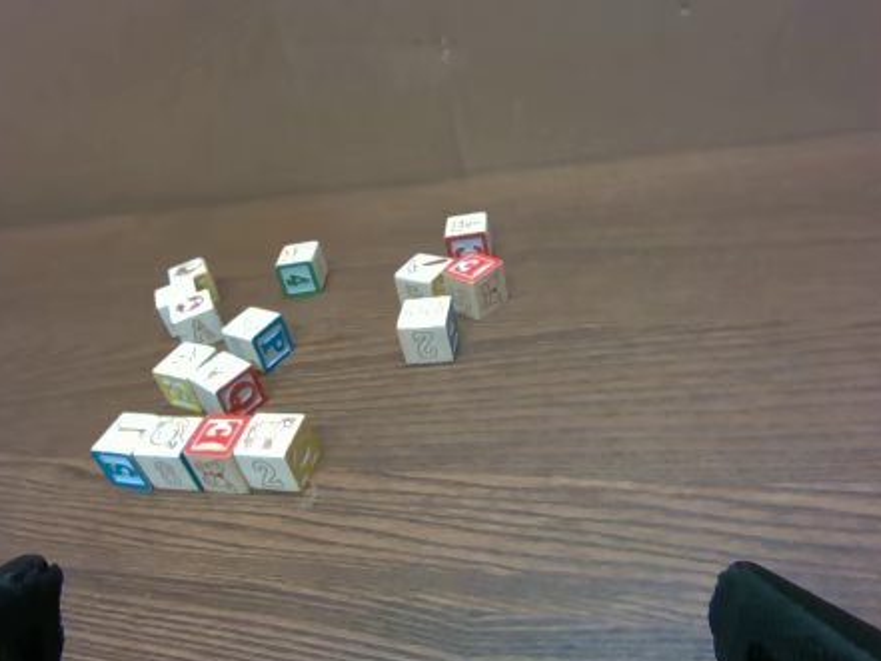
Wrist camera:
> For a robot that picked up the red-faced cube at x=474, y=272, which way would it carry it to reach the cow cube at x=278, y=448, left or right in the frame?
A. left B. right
A.
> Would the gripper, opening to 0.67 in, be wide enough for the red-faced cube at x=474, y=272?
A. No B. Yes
A.
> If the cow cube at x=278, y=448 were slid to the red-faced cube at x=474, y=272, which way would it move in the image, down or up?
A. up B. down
A.
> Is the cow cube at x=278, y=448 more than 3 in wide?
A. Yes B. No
B.
